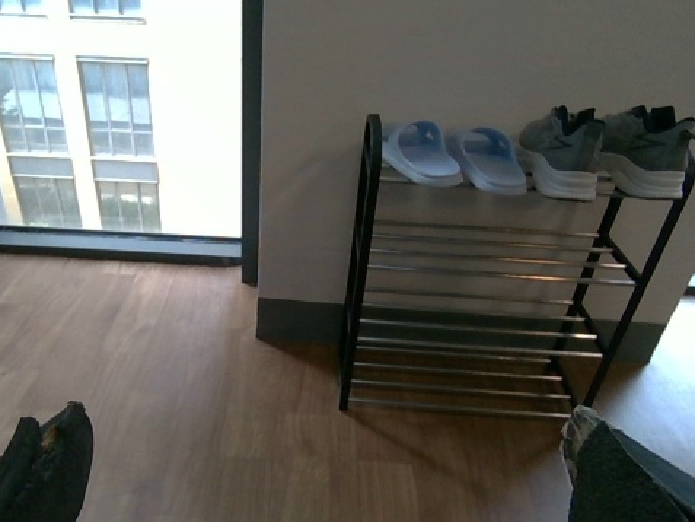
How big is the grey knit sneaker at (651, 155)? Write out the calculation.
Physical size ≈ 12.3 cm
Edge pixels: (651, 111), (651, 197)
Size in the image = 197 - 111 = 86 px
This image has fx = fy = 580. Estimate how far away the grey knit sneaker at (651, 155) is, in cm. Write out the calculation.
Depth = focal length · physical size / size in the image = 580 · 12.3 / 86 = 83.0 cm
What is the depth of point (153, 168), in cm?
160.5
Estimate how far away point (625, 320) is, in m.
1.02
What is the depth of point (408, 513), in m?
0.90
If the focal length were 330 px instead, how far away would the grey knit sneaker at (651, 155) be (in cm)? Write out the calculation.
Depth = focal length · physical size / size in the image = 330 · 12.3 / 86 = 47.2 cm
